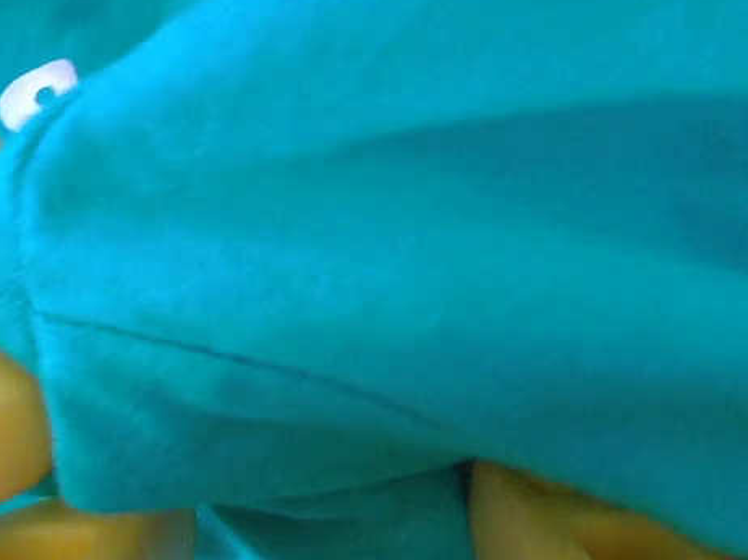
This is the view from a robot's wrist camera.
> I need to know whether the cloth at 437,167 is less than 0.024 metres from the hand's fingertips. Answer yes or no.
no
